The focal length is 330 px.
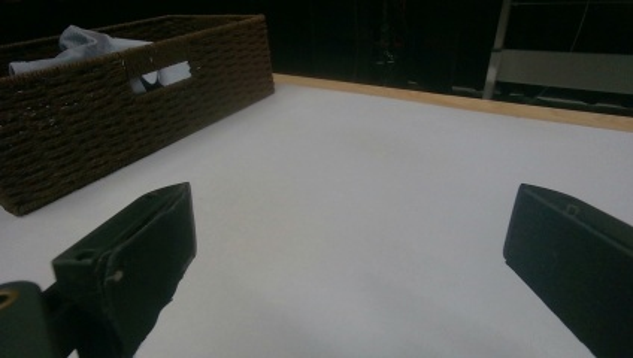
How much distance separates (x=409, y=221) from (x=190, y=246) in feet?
0.684

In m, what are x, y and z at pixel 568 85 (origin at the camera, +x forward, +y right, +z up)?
(1.416, 1.108, 0.409)

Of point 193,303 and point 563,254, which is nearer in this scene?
point 563,254

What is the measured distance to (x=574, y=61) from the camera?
53.47 inches

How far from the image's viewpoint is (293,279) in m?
0.224

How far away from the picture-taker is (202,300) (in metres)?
0.217

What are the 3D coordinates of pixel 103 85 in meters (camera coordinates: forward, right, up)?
(0.338, -0.223, 0.098)

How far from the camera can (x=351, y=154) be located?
0.358 m

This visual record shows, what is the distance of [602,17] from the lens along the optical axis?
4.524 ft

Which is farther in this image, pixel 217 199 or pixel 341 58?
pixel 341 58

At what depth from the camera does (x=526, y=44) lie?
1.525 meters

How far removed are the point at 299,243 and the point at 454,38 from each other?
162.6cm

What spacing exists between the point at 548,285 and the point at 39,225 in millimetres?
387

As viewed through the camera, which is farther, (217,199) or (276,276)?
(217,199)

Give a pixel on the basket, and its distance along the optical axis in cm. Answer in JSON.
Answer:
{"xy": [112, 112], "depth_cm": 35.2}

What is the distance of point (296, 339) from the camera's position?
0.188m

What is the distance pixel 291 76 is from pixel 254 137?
0.822 feet

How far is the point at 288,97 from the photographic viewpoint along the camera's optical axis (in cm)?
52.6
